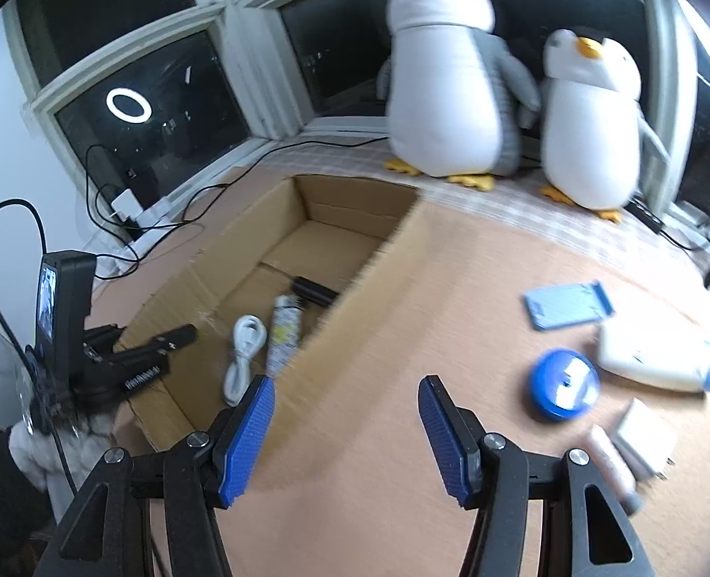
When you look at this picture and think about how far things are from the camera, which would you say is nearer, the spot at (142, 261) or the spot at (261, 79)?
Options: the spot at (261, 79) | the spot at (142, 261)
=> the spot at (142, 261)
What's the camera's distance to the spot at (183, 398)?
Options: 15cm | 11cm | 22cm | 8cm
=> 22cm
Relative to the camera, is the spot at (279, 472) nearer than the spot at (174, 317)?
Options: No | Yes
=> Yes
